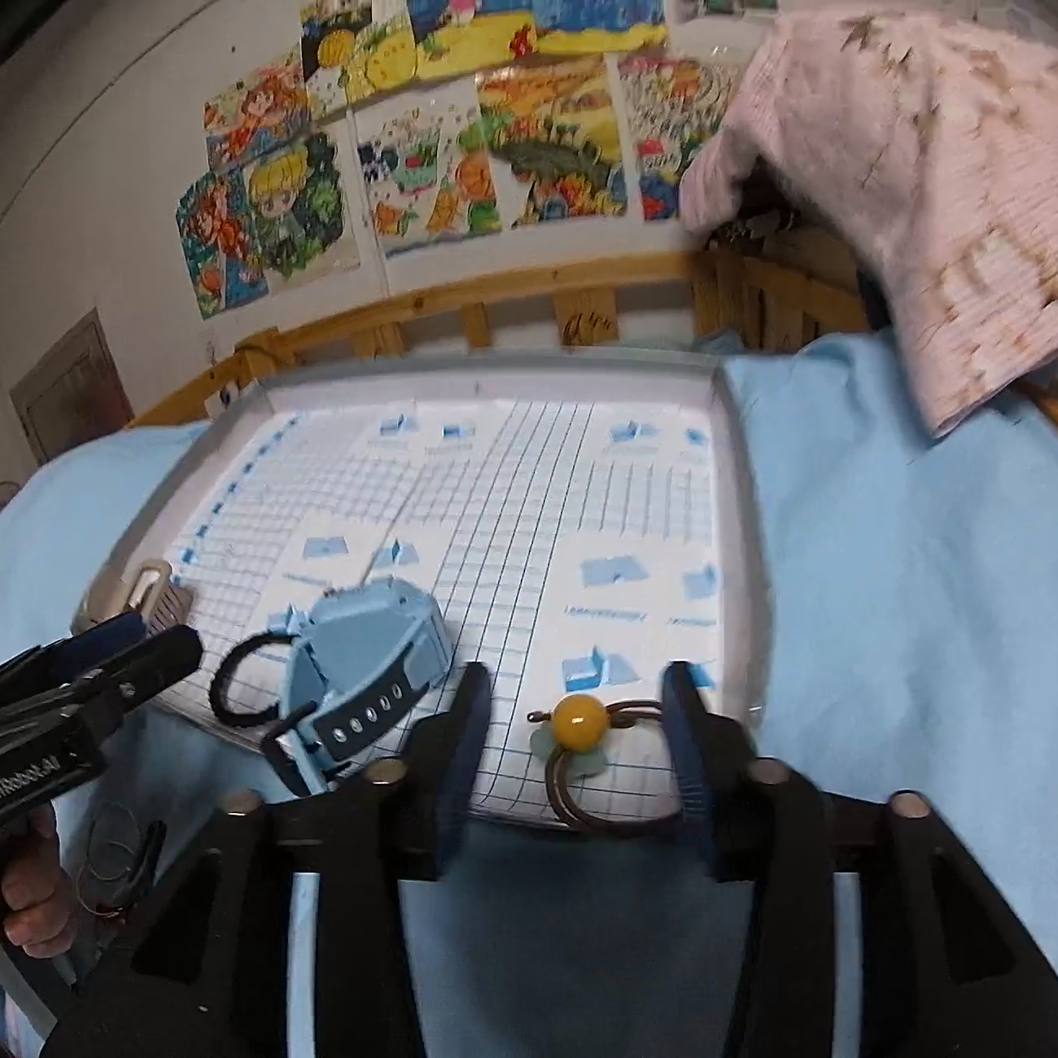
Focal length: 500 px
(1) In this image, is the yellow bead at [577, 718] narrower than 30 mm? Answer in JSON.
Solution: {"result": true}
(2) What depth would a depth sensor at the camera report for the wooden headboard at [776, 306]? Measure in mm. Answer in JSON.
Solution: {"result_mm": 699}
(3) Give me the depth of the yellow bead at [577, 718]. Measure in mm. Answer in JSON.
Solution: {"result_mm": 144}
